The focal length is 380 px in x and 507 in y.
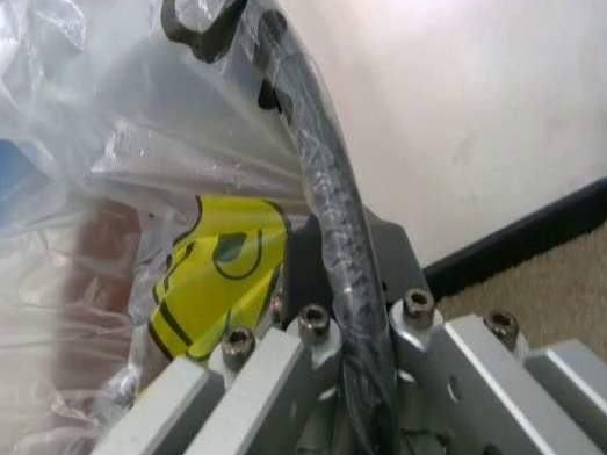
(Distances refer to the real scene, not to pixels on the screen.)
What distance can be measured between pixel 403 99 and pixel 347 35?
0.083 meters

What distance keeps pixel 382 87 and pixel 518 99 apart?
0.158 m

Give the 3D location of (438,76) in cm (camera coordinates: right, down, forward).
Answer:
(14.5, -12.2, 40.4)

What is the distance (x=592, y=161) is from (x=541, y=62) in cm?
13.6

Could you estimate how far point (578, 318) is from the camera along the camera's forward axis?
1.434 ft

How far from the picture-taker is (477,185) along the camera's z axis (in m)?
0.465

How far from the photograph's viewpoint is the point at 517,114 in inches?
16.97

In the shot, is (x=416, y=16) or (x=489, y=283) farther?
(x=489, y=283)

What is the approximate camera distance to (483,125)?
433mm

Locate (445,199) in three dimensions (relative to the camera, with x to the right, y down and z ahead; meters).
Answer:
(0.176, -0.026, 0.469)

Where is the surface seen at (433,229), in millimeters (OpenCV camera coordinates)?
(167, 2, 486)

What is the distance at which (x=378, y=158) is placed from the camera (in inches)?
17.26

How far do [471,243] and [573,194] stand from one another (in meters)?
0.133

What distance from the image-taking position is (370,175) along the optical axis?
446 millimetres

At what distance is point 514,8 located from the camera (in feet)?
1.253

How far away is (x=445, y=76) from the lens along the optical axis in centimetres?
40.4

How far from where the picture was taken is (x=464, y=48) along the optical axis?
0.394 metres

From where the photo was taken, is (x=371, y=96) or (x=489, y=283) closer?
(x=371, y=96)

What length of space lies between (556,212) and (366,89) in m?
0.288

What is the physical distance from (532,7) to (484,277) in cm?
25.6
